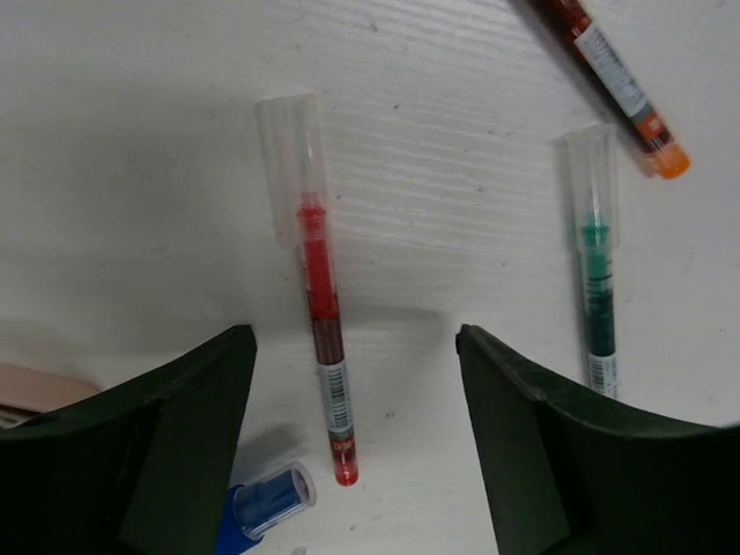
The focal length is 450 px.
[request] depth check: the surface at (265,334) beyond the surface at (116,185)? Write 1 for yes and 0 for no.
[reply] 1
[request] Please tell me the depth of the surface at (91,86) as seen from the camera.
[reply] 11.5 cm.
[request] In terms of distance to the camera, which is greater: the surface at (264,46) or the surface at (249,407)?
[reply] The surface at (249,407).
